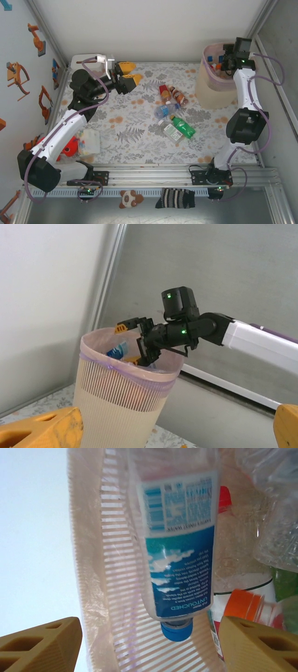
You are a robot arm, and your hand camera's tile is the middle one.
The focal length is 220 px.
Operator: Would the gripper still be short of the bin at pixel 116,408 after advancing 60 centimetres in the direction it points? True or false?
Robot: false
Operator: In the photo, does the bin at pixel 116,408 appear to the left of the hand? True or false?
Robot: true
